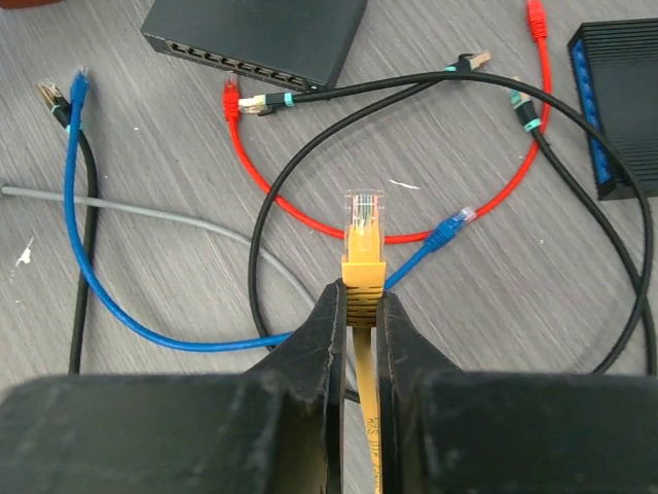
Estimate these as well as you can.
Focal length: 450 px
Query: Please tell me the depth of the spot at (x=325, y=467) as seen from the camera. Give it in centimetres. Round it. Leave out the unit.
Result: 6
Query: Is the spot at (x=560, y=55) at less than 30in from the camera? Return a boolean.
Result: True
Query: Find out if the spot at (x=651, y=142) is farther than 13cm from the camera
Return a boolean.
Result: True
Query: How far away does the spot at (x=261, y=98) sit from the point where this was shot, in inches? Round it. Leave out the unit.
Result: 14
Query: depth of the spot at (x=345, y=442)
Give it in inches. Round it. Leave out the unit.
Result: 3
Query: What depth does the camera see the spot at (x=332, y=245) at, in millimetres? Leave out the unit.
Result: 338
